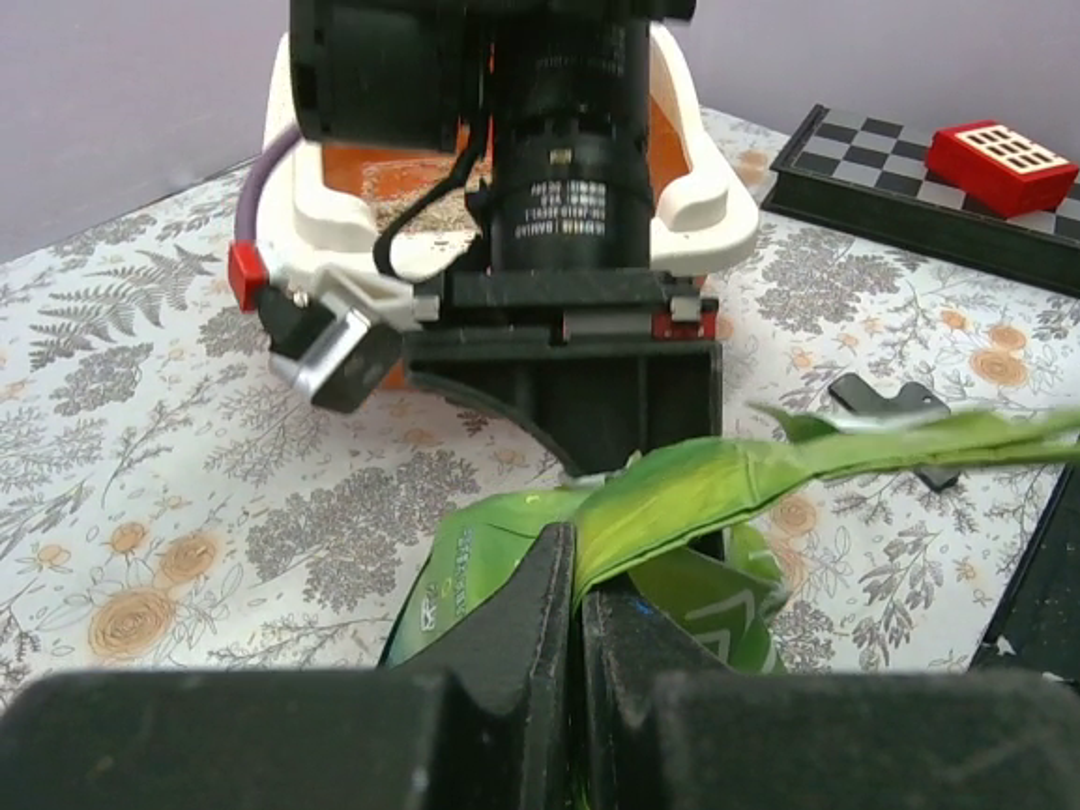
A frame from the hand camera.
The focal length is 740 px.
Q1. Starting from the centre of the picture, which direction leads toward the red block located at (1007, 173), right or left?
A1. Right.

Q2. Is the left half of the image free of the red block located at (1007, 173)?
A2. Yes.

